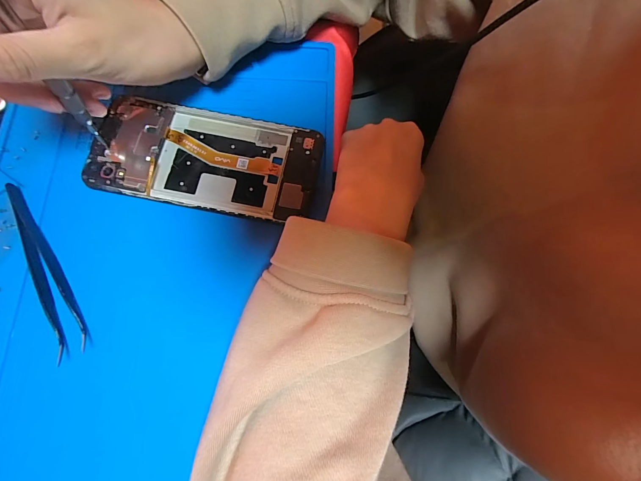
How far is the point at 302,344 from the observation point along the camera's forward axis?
5.48 inches

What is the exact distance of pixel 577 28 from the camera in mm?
214

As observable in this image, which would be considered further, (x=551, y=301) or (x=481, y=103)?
(x=481, y=103)

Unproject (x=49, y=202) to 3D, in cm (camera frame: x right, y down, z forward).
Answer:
(-17.8, -2.5, 21.0)

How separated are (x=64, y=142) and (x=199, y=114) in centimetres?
9.3

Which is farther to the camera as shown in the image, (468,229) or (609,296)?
(468,229)

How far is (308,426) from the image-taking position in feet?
0.450

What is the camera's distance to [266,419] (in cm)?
14.4

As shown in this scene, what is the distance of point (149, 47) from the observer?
17.2cm

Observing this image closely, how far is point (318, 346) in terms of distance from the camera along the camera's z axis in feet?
0.451

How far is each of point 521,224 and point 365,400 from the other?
0.241 m

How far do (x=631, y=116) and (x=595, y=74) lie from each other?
0.038 metres

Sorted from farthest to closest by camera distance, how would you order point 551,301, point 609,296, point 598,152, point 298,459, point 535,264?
1. point 535,264
2. point 551,301
3. point 598,152
4. point 609,296
5. point 298,459

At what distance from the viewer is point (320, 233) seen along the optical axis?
0.512ft

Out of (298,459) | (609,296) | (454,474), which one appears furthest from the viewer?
(454,474)

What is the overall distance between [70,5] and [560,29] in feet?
0.963

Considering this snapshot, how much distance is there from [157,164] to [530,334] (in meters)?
0.310

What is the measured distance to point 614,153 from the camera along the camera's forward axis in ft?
0.711

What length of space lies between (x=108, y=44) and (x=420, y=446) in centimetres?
52.7

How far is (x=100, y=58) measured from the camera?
159 millimetres

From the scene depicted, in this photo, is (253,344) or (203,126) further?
(203,126)

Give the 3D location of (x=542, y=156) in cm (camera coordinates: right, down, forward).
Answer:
(18.7, -7.1, 26.8)

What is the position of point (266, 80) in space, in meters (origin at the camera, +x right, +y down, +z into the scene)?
(-0.040, -0.119, 0.238)
